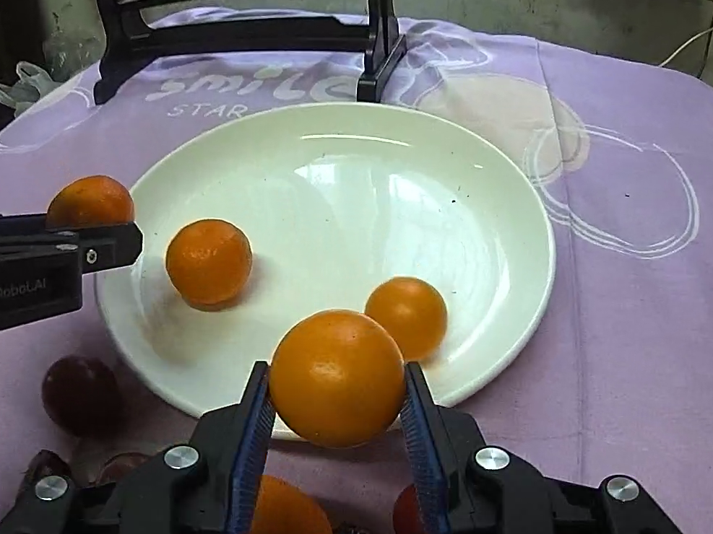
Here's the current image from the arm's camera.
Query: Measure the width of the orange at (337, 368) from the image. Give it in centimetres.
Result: 3.3 centimetres.
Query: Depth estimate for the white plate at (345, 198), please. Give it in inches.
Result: 11.4 inches.
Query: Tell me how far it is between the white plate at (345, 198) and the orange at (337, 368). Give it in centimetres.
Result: 19.8 centimetres.
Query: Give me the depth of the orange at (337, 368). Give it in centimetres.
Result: 10.2 centimetres.
